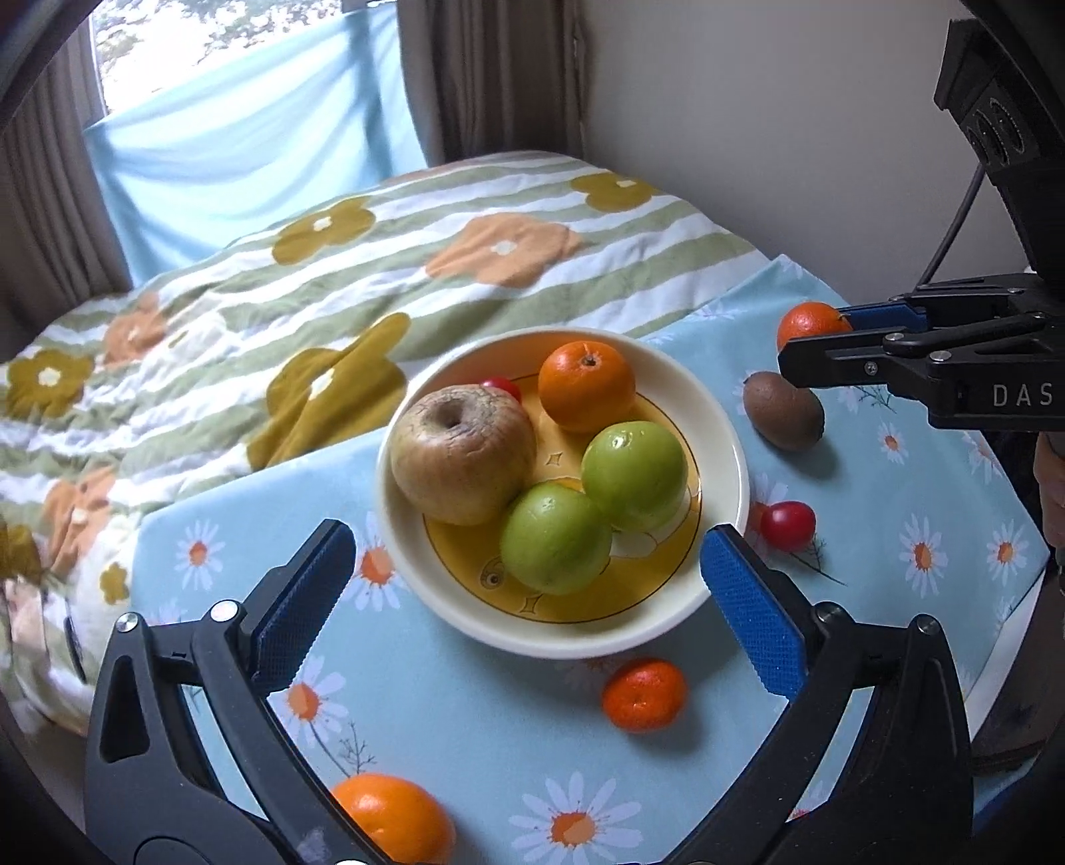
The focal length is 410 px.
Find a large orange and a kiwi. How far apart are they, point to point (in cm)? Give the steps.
Large orange: at (586, 382), depth ≈ 22.3 cm
Kiwi: at (785, 412), depth ≈ 22.8 cm
Difference in the image plane ≈ 13.5 cm
Depth difference = 22.8 − 22.3 = 0.5 cm
Straight-line distance = √(difference in the image plane² + depth difference²) = √(13.5² + 0.5²) = 13.5 cm
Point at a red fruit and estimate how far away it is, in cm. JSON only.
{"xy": [789, 523], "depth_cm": 18.9}
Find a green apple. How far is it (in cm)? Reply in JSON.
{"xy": [556, 539], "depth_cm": 16.2}
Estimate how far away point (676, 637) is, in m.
0.178
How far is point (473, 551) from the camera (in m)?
0.207
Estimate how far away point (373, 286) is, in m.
0.671
